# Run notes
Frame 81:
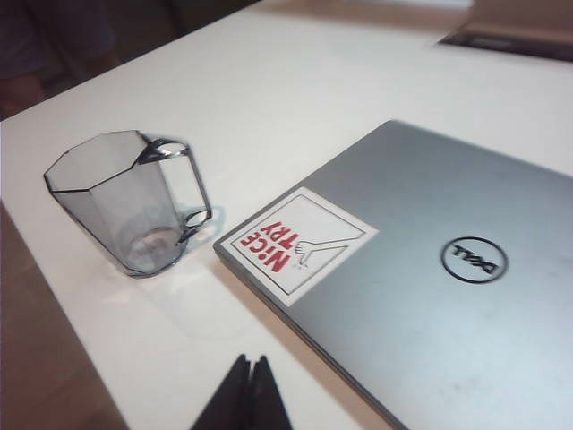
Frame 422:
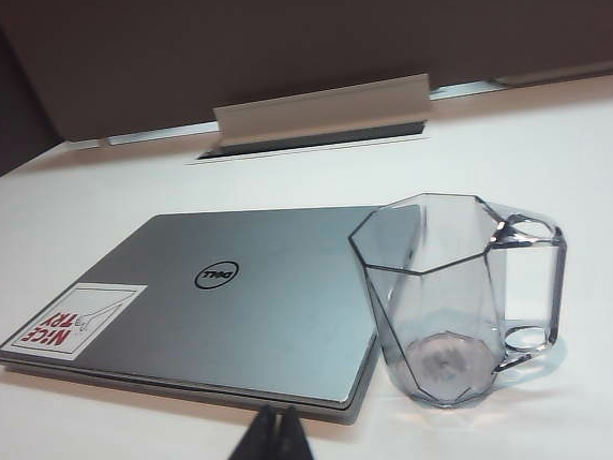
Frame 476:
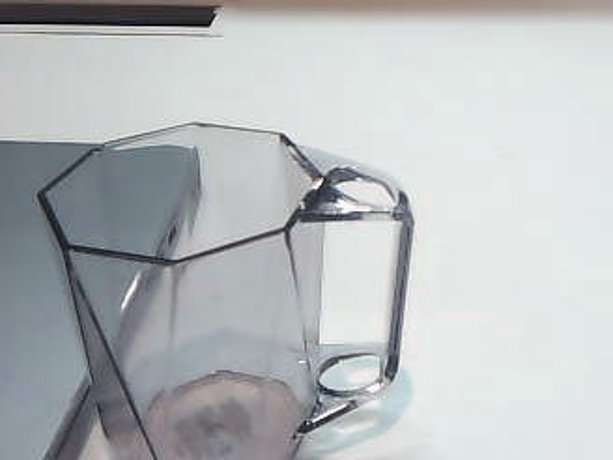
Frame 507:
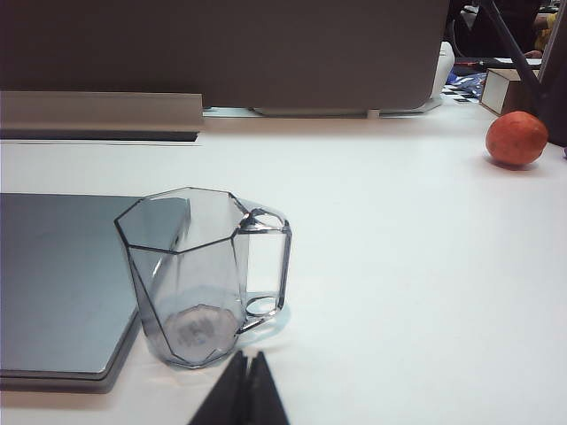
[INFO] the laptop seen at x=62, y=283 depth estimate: 318 mm.
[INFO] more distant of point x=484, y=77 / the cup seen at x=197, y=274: Point x=484, y=77.
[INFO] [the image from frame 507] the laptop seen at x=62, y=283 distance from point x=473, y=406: 308 mm.
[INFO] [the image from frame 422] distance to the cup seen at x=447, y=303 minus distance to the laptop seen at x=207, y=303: -162 mm.
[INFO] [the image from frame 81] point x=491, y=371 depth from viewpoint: 217 mm.
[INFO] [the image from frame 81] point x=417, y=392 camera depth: 217 mm.
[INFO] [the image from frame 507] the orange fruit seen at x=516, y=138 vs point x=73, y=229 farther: The orange fruit seen at x=516, y=138.
